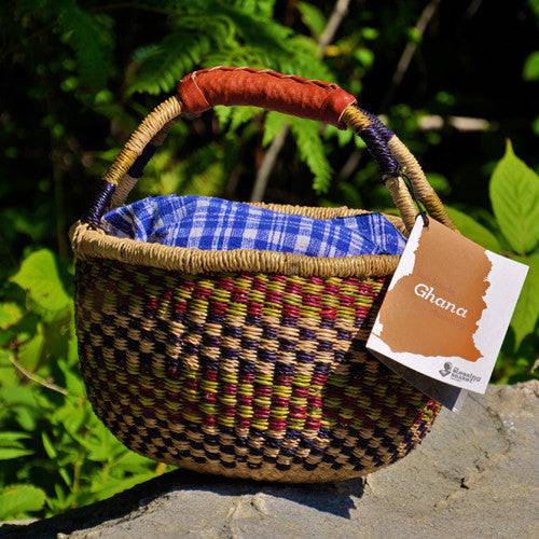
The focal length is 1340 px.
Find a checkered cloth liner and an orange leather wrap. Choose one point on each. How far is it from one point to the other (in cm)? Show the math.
Checkered cloth liner: pixel (251, 227), depth ≈ 91.8 cm
Orange leather wrap: pixel (264, 94), depth ≈ 92.8 cm
Gap in the image plane ≈ 9.3 cm
Depth gap = 92.8 − 91.8 = 1.0 cm
Distance = √(gap in the image plane² + depth gap²) = √(9.3² + 1.0²) = 9.4 cm
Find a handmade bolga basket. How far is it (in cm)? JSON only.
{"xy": [246, 319], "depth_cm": 86.8}
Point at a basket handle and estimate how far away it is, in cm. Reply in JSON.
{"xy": [282, 101], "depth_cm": 92.7}
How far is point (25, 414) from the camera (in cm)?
118.9
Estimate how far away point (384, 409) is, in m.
0.892
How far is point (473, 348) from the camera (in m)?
0.863
